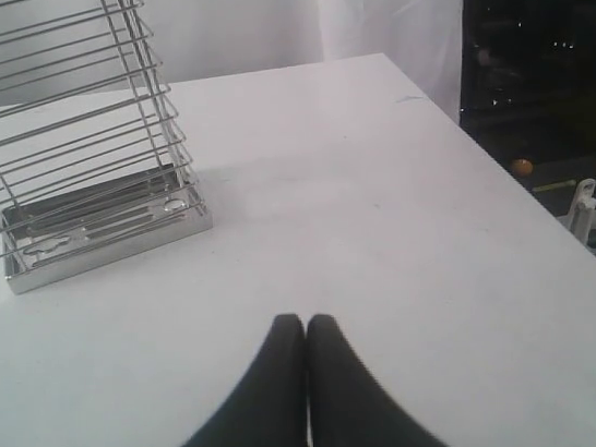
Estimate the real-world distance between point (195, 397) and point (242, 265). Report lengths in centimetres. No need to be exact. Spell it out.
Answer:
eleven centimetres
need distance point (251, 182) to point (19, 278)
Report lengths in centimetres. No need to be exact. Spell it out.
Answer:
twenty centimetres
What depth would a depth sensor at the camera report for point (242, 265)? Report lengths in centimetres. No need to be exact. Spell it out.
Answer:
thirty-eight centimetres
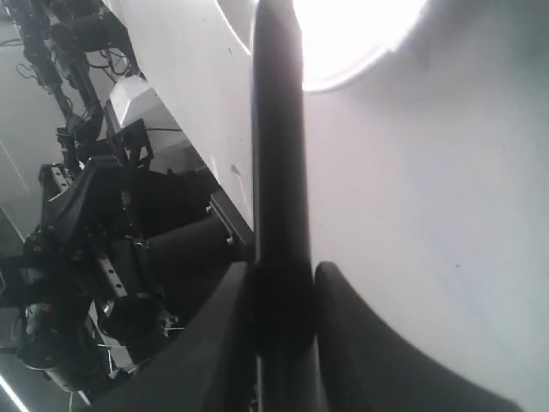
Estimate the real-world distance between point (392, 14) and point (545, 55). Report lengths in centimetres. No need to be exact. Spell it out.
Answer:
six centimetres
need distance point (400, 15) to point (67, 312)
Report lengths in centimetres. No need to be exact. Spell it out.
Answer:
thirty-nine centimetres
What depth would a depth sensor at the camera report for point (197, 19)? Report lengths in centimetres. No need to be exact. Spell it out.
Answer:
thirty-nine centimetres
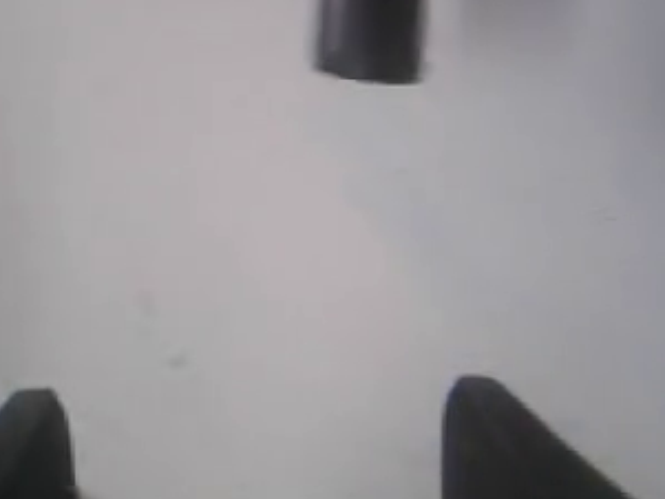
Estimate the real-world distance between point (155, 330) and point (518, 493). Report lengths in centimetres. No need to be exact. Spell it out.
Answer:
twenty-four centimetres
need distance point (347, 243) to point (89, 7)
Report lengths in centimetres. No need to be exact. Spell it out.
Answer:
ten centimetres
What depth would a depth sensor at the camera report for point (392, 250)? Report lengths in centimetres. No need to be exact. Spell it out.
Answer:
twenty-seven centimetres
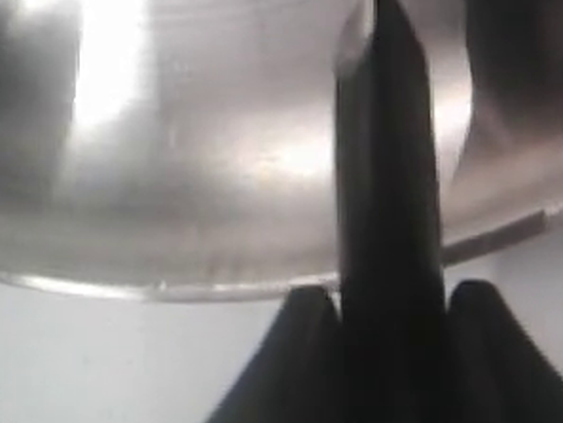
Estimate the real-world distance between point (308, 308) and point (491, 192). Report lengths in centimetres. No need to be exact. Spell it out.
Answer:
five centimetres
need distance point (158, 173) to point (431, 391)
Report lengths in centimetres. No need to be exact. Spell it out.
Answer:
seven centimetres
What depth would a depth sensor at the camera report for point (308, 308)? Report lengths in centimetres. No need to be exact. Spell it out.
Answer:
eleven centimetres
